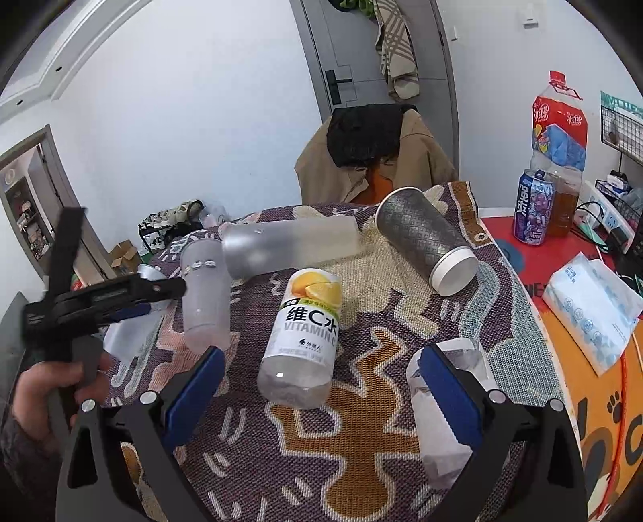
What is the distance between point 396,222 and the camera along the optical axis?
0.300 meters

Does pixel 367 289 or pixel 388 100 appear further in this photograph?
pixel 388 100

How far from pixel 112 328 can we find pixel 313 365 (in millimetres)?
328

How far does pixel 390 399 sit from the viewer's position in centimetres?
19.7

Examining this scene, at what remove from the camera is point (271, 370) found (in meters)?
0.188

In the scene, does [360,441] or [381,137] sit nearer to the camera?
[360,441]

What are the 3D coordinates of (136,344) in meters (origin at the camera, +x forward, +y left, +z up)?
(0.294, 0.289, -0.108)

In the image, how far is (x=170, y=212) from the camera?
1.622m

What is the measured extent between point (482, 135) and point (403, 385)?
145.9cm

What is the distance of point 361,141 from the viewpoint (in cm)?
75.2

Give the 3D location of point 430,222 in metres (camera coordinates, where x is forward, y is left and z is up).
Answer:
(0.268, -0.129, 0.062)

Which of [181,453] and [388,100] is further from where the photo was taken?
[388,100]

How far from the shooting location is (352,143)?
77.2cm

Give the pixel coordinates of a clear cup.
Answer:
(427,420)

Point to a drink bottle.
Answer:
[559,141]

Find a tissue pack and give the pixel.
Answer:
(595, 313)

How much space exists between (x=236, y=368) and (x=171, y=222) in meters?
1.778

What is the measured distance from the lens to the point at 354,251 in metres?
0.350

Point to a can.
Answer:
(533, 209)

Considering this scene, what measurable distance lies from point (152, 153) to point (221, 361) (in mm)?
2112

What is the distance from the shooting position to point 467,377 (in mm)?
78

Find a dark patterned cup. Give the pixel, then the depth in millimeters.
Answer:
(426, 241), 261 millimeters

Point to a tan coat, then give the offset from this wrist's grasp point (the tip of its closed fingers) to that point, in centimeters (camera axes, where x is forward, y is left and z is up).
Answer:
(423, 155), offset (48.8, -29.7, 38.6)
